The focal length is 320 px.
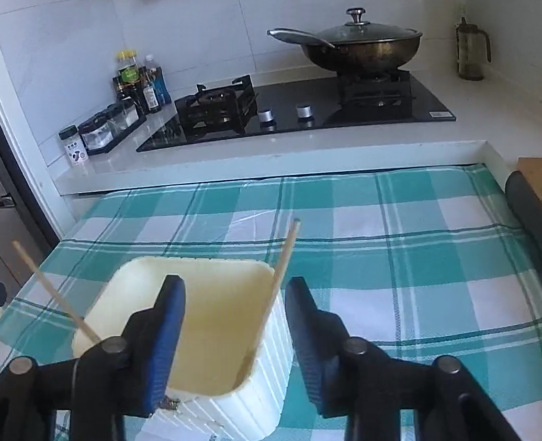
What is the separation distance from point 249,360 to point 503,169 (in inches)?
19.36

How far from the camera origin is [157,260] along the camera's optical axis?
29.6 centimetres

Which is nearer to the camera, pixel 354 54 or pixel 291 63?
pixel 354 54

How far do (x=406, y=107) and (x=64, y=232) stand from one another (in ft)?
3.067

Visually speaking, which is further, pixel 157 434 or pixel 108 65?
pixel 108 65

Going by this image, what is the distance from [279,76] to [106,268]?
2.742 feet

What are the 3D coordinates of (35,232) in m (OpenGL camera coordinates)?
(-0.710, -0.049, -0.790)

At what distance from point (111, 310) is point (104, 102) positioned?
0.908m

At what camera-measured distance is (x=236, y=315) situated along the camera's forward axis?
11.60 inches

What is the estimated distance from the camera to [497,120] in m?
0.536

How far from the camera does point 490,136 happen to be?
0.491 m

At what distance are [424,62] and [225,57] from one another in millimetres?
691

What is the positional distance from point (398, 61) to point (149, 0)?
88.1 centimetres

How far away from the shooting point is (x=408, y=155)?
53.6cm

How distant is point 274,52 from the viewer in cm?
98.1

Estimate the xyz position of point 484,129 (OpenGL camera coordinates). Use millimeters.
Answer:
(432, 169, -518)

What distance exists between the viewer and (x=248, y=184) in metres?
0.609

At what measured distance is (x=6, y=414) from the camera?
4.3cm

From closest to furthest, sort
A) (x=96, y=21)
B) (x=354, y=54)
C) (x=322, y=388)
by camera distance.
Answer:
1. (x=322, y=388)
2. (x=354, y=54)
3. (x=96, y=21)

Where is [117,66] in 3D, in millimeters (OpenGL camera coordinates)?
(-546, 559, -974)

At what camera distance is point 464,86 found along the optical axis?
0.729 metres

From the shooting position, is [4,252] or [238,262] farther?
[4,252]

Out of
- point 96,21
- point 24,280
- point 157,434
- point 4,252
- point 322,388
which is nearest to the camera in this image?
point 322,388
